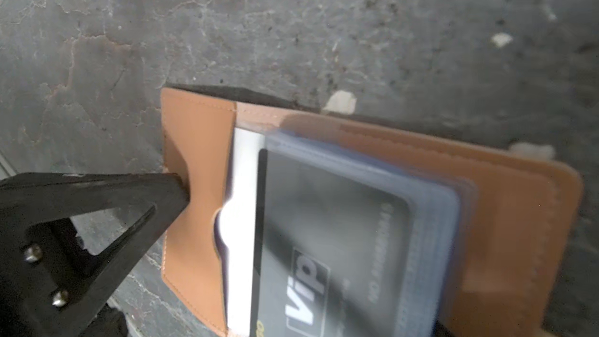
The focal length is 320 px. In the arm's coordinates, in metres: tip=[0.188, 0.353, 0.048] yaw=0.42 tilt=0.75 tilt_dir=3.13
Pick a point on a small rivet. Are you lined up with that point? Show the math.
Small rivet: pixel (34, 251)
Spot straight below the gripper: (296, 294)
Offset right in the image ≈ -0.093 m
Offset up in the image ≈ 0.003 m
Image right, in the arm's axes = (cos(yaw), sin(yaw)) = (cos(0.42), sin(0.42)) = (0.913, 0.408)
Image up, in the arm's axes = (-sin(yaw), cos(yaw)) = (-0.408, 0.913)
Move = offset right × image right + offset up × image up = -0.093 × (0.913, 0.408) + 0.003 × (-0.408, 0.913) = (-0.086, -0.035) m
New position = tip + move = (0.188, 0.353) + (-0.086, -0.035) = (0.102, 0.318) m
Length of the move = √((-0.086)² + (-0.035)²) = 0.093 m
Lined up (within 0.02 m)? 0.093 ≥ 0.02, so no
